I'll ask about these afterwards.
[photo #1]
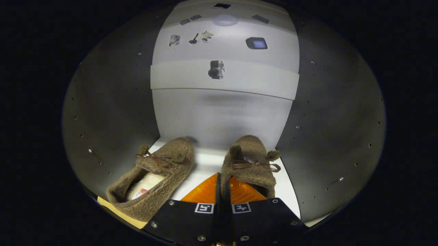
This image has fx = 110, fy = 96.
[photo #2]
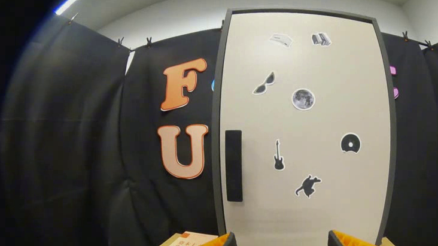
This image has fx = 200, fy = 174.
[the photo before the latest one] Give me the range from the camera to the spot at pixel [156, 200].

Seen from the camera, the spot at pixel [156, 200] lies at a depth of 9.1 cm.

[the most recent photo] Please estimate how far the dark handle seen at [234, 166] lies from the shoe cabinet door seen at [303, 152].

The dark handle seen at [234, 166] and the shoe cabinet door seen at [303, 152] sit about 13.3 cm from each other.

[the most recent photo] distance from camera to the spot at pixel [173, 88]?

Along the camera's viewing axis, the spot at pixel [173, 88] is 117.7 cm out.

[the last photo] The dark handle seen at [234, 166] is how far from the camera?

The depth of the dark handle seen at [234, 166] is 33.9 cm.

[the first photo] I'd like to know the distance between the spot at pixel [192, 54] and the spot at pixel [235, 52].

The distance from the spot at pixel [192, 54] to the spot at pixel [235, 52] is 8.9 cm.

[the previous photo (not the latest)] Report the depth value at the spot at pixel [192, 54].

The camera is separated from the spot at pixel [192, 54] by 17.9 cm.

